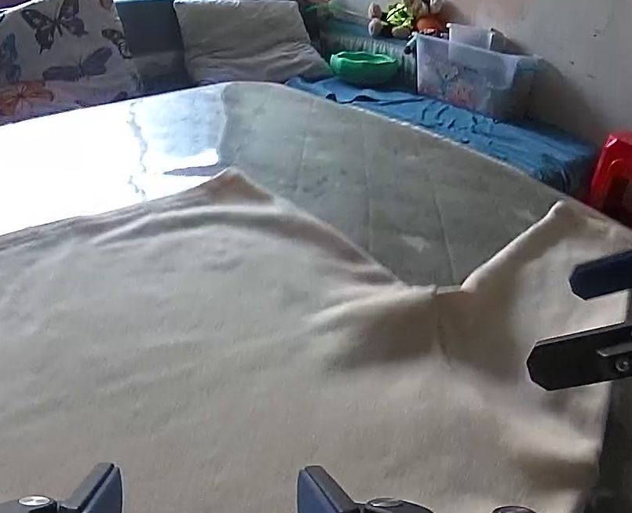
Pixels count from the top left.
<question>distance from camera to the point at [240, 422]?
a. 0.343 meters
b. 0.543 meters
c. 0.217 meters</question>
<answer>c</answer>
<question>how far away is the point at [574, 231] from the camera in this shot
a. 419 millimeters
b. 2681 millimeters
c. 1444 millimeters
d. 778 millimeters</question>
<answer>a</answer>
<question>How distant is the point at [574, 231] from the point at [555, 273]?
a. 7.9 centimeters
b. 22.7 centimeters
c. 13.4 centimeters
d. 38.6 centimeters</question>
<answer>a</answer>
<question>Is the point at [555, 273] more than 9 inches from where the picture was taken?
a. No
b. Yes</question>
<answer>b</answer>
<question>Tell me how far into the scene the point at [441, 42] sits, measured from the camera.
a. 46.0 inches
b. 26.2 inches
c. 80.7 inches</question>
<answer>c</answer>
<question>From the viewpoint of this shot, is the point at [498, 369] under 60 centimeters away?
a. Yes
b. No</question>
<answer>a</answer>
